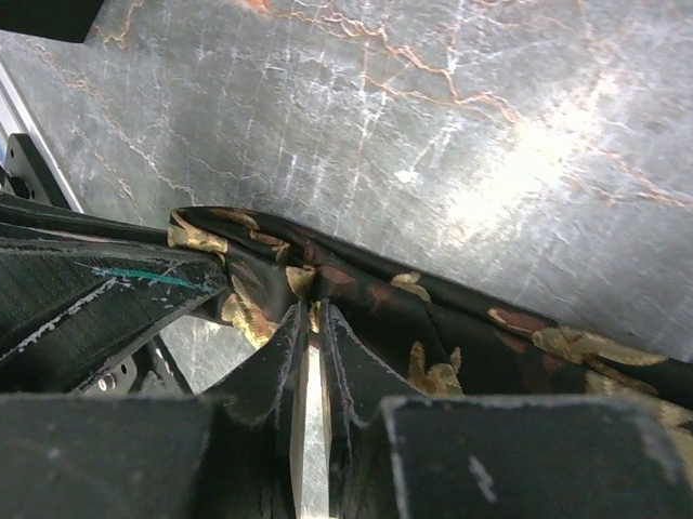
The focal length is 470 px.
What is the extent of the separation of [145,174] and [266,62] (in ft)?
0.324

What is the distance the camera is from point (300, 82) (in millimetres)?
161

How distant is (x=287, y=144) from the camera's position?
0.168 meters

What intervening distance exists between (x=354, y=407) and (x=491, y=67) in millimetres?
95

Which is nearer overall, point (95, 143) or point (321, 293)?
point (321, 293)

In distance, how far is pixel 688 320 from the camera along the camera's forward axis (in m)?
0.106

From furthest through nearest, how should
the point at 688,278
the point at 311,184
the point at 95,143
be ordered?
the point at 95,143 > the point at 311,184 > the point at 688,278

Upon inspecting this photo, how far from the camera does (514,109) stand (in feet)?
0.396

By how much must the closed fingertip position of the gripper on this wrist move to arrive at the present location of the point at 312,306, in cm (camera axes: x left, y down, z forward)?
(0.0, -0.2, 0.1)

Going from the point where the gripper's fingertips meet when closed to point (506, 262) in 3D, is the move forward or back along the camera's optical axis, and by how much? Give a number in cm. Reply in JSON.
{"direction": "back", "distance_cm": 2.1}

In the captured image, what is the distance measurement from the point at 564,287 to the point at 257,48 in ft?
0.431

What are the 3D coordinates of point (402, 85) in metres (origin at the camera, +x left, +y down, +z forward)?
(-0.016, -0.051, 0.138)

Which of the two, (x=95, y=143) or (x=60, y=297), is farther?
(x=95, y=143)

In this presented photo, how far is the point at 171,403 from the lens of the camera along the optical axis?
0.034 metres

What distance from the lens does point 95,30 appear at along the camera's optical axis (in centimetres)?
23.7

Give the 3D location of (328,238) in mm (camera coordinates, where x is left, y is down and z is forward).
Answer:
(6, -7, 161)

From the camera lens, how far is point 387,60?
140 mm

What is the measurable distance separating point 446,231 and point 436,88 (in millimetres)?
40

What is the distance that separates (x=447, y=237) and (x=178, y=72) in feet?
0.467

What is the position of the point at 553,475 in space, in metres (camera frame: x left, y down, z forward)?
(-0.014, 0.014, 0.032)

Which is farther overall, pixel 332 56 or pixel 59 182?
pixel 59 182

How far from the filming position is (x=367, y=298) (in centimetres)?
14.3

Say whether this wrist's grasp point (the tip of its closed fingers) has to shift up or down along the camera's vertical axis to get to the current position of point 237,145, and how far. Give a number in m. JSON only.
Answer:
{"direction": "up", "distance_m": 0.063}

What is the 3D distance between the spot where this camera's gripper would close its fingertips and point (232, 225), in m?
0.042

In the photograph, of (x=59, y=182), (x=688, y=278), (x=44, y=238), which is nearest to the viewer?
(x=688, y=278)

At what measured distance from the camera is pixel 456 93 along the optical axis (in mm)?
129

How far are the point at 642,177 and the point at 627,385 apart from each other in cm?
4.7
